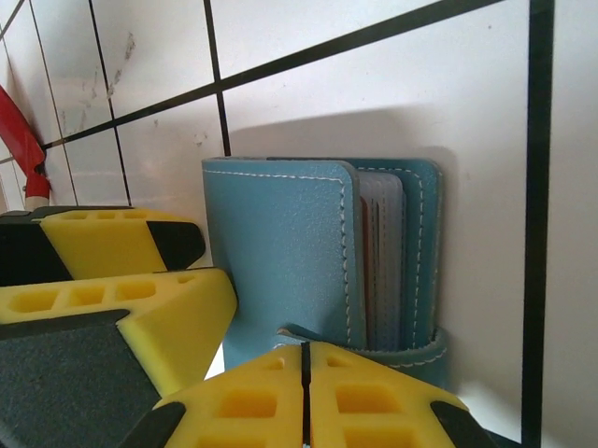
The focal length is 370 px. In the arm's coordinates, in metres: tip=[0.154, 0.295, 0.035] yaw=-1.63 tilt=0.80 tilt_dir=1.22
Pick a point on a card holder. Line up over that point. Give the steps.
Card holder: pixel (285, 217)
Going straight down, the gripper lands at: (364, 326)
Offset right in the image ≈ -0.011 m
Offset up in the image ≈ 0.036 m
Image right, in the arm's axes = (cos(yaw), sin(yaw)) = (cos(-1.63), sin(-1.63)) = (-0.059, -0.998)
Image up, in the arm's axes = (-sin(yaw), cos(yaw)) = (0.998, -0.059)
Move = offset right × image right + offset up × image up = -0.011 × (-0.059, -0.998) + 0.036 × (0.998, -0.059) = (0.037, 0.009) m
New position = tip + move = (0.154, 0.295) + (0.037, 0.009) = (0.191, 0.304) m
Length of the move = √(0.037² + 0.009²) = 0.038 m
Lined up before the move (within 0.02 m)? 0.038 ≥ 0.02, so no
